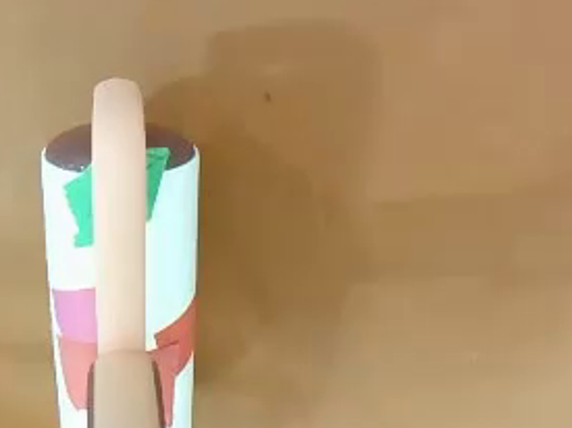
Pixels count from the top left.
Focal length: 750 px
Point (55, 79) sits 25 cm from the camera.
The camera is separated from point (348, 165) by 24 cm.
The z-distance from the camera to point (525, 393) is 25 cm.
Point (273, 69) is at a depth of 23 cm.
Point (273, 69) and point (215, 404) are 13 cm apart.
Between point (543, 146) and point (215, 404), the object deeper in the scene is point (215, 404).
